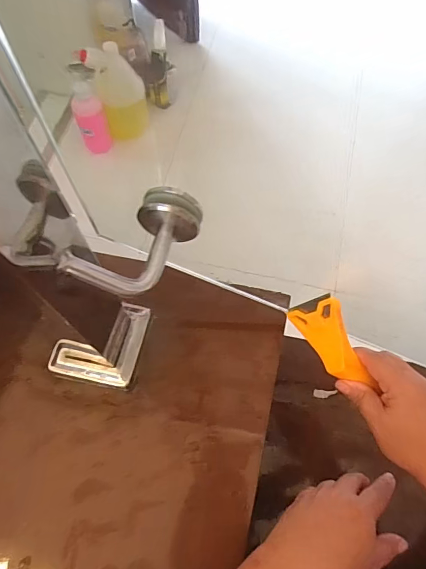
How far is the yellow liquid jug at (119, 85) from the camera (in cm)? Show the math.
Opposite edges: (105, 42), (136, 138)
Physical size ≈ 32.7 cm
Size in the image = √((136 − 105)² + (138 − 42)²) = 101 px
Focal length ≈ 390 px
Depth = focal length × physical size ÷ size in the image = 390 × 32.7 ÷ 101 = 126.3 cm
